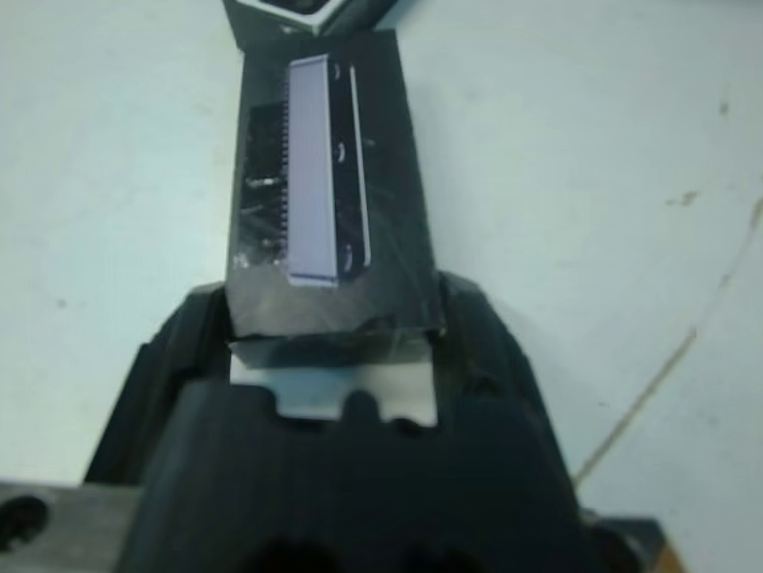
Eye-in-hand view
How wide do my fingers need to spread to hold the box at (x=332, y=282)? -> It measures about 52 millimeters.
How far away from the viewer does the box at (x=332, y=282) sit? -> Looks like 99 millimeters.
